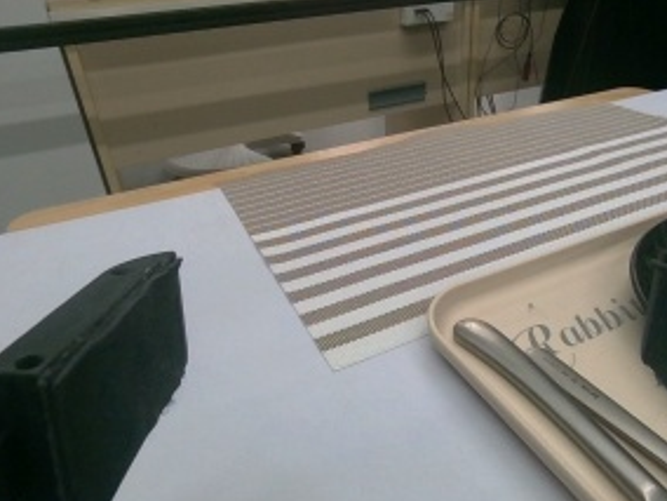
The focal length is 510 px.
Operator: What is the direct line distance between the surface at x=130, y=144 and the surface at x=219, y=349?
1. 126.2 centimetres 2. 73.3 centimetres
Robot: 1.
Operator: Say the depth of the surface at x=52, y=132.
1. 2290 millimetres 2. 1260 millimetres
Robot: 2.
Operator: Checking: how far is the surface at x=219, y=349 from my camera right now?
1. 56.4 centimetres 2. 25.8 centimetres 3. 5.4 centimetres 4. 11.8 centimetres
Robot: 2.
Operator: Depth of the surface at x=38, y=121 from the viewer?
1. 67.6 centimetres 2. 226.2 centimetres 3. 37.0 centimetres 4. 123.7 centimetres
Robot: 4.
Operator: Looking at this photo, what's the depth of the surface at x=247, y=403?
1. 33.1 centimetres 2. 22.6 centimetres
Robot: 2.
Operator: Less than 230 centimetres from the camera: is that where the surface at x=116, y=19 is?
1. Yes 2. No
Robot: 1.
